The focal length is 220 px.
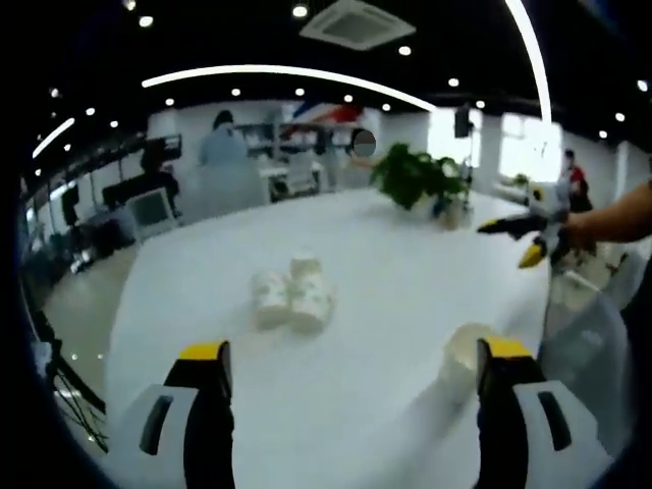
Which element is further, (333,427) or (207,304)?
(207,304)

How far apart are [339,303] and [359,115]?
6350 mm

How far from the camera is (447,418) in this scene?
185 millimetres

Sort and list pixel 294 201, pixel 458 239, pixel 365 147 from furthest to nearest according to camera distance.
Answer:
pixel 365 147, pixel 294 201, pixel 458 239

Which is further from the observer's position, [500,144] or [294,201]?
[500,144]

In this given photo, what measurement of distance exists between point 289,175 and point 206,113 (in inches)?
105.51

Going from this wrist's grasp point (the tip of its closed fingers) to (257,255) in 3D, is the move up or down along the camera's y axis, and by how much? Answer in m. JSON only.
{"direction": "up", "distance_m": 0.037}

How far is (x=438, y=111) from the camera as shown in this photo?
4.64 meters

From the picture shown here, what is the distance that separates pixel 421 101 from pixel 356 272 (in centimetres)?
590.6

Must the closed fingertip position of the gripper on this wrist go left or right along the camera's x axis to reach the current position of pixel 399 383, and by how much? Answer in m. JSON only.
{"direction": "right", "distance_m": 0.070}

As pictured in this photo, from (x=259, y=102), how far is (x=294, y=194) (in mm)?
2859

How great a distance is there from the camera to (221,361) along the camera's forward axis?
3.00 inches

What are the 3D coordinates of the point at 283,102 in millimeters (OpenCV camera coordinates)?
(-1522, -3435, 4027)

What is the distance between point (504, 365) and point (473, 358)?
0.17 meters

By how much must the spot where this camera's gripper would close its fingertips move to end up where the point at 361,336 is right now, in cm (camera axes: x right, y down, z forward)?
(2.2, 8.6, 20.1)

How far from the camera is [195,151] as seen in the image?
9.968 ft

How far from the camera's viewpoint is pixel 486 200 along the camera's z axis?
1.43m

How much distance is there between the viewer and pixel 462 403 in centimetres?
20.0

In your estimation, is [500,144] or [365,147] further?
[500,144]

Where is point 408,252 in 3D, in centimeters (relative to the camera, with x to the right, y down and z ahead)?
(16.5, 0.5, 59.6)

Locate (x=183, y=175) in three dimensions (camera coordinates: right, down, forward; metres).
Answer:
(-0.807, -0.363, 0.784)

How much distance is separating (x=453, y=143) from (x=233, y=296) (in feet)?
19.37

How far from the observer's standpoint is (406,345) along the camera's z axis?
0.30 m

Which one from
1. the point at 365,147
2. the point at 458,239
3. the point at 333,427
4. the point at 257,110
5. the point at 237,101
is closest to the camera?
the point at 333,427

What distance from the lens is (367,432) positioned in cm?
18.1

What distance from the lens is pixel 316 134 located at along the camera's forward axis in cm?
483.0

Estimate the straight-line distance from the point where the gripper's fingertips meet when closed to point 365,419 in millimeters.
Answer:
167
